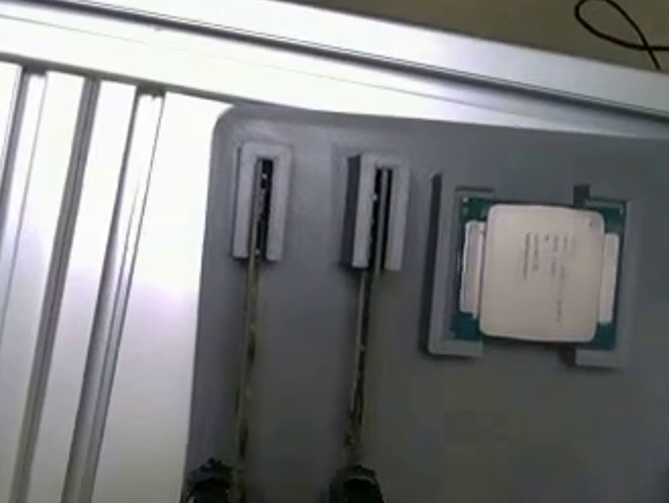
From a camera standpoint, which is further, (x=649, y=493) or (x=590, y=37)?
(x=590, y=37)

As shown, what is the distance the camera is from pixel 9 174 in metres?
0.26

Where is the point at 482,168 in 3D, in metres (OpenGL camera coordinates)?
(0.047, 0.027, -0.269)

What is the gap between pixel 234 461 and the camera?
25.5 centimetres

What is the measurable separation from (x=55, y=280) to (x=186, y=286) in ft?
0.15

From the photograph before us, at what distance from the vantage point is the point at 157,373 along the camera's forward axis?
0.871 ft

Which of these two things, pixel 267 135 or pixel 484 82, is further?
pixel 484 82

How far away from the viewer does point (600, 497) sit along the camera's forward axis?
277 millimetres

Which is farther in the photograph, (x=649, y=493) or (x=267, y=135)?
(x=649, y=493)

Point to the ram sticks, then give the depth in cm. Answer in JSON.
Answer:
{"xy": [358, 349], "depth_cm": 26.1}

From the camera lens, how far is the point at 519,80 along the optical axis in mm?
283

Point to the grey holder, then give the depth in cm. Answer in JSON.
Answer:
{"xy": [523, 453], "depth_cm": 27.3}

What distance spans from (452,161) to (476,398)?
0.254ft

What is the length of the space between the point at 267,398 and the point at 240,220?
0.198 ft

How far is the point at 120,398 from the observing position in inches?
10.38

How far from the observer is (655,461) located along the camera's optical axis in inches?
11.01

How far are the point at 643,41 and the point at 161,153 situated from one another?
1104 mm

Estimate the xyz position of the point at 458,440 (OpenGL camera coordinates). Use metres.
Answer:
(0.040, -0.062, -0.269)

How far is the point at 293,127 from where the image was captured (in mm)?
261
